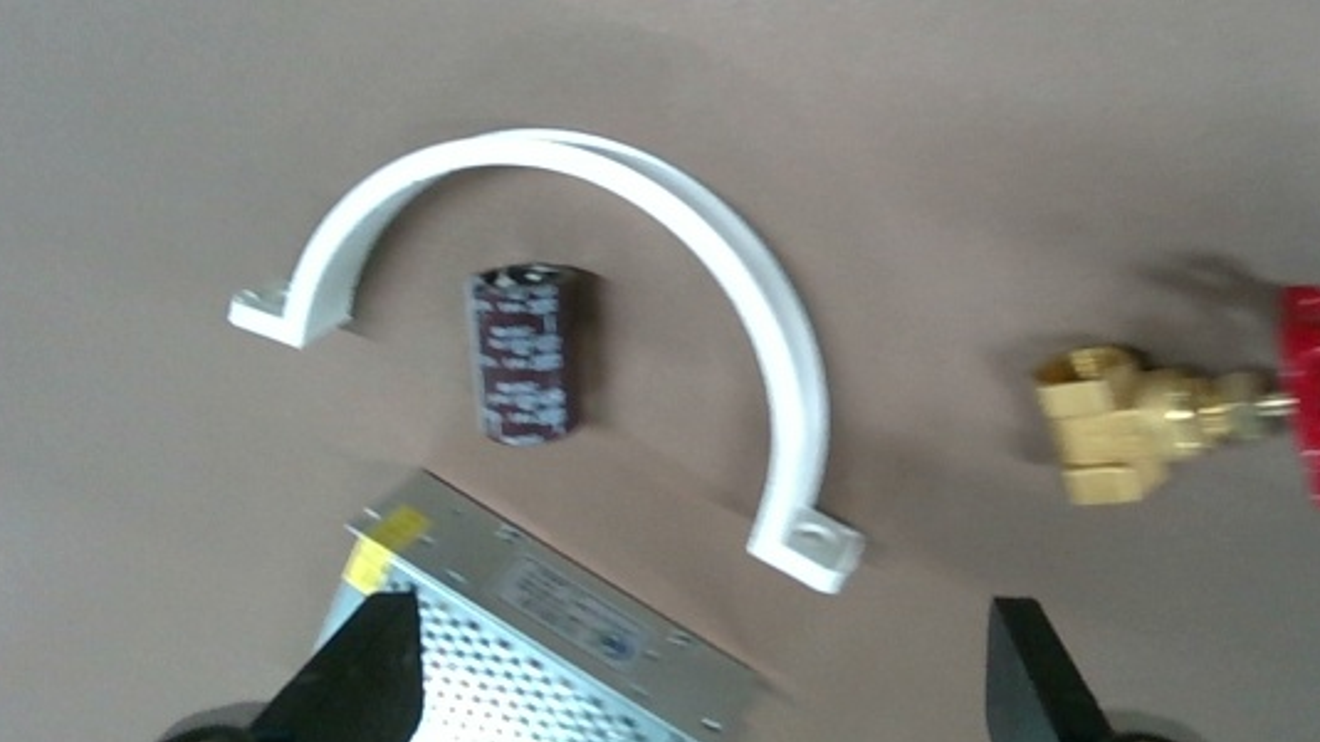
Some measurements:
The real-world width of the dark capacitor is close to 3.4 centimeters.
Taking its longest dimension, the dark capacitor measures about 5.0 centimeters.
From the viewpoint of this photo, the white clamp is 25.3 centimeters away.
The dark capacitor sits 26.5 centimeters from the camera.
